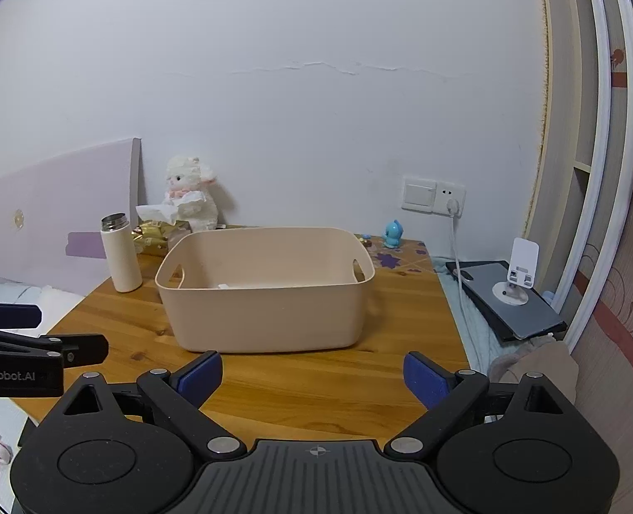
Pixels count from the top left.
Between the wooden table at column 407, row 316 and the beige plastic bin at column 269, row 320, the one lying at greater depth is the wooden table.
Between the phone stand at column 511, row 299 and the white flask at column 121, row 253, the one lying at greater depth is the phone stand.
Between the spot at column 211, row 274 and the blue figurine at column 392, row 233, the one lying at greater depth is the blue figurine at column 392, row 233.
Between the spot at column 332, row 212 and the spot at column 463, row 290, the one lying at greater depth is the spot at column 332, row 212.
Between the spot at column 167, row 246 and the spot at column 100, row 184, the one lying at greater depth is the spot at column 100, row 184.
Between the spot at column 243, row 300 and the spot at column 424, row 197, the one lying at greater depth is the spot at column 424, row 197.
The actual distance between the white flask at column 121, row 253 and the wooden table at column 407, row 316 is close to 550 mm.
The distance from the spot at column 332, row 212 to the blue figurine at column 392, row 233 is 182 mm.
